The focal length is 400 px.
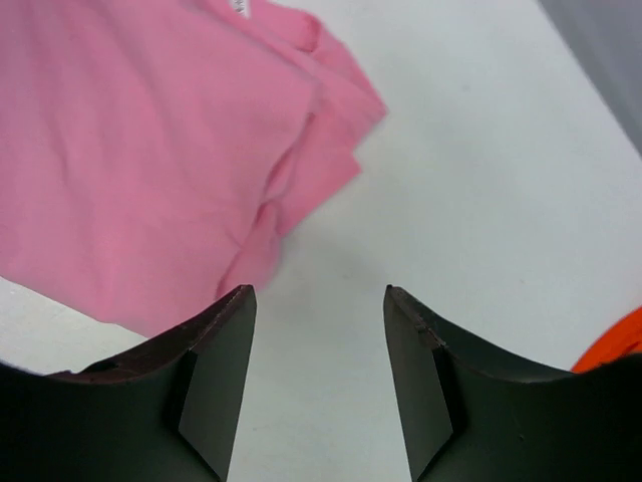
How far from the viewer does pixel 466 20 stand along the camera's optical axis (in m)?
0.30

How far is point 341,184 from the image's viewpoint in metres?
0.30

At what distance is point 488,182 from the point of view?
1.084 ft

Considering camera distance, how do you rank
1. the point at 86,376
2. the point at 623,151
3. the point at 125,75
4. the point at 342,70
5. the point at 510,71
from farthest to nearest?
the point at 623,151, the point at 510,71, the point at 342,70, the point at 125,75, the point at 86,376

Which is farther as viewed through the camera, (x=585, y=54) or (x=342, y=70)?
(x=585, y=54)

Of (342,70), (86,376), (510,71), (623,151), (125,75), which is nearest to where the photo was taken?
(86,376)

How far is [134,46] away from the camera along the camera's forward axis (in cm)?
24.6

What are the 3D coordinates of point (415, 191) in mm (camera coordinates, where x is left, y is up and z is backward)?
(-78, 38, -314)

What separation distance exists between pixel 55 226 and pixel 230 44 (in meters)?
0.16

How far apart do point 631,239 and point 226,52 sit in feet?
1.34

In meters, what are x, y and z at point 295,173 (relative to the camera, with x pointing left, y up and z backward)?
(0.016, 0.048, -0.287)

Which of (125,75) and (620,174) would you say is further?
(620,174)

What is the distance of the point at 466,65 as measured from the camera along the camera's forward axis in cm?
30.7

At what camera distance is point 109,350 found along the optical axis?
0.28 meters

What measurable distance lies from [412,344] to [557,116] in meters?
0.33

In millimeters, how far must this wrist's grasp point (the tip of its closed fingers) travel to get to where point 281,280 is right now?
153

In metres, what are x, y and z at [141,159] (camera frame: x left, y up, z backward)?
(0.116, 0.053, -0.259)

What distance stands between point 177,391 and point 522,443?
5.6 cm

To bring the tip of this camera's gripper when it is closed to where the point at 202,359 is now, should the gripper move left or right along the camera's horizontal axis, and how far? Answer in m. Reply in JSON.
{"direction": "left", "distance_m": 0.025}

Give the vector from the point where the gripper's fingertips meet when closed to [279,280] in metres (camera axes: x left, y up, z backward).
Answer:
(0.029, -0.010, -0.149)

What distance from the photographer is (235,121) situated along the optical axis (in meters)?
0.27

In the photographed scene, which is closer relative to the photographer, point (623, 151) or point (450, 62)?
point (450, 62)

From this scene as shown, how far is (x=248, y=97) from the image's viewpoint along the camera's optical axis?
0.27 meters

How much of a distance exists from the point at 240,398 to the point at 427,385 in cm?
6.3

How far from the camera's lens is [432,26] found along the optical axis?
0.964 feet

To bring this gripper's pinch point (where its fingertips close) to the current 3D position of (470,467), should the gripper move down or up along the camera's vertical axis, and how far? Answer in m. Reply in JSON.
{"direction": "down", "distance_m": 0.019}

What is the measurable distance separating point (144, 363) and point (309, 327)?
242mm
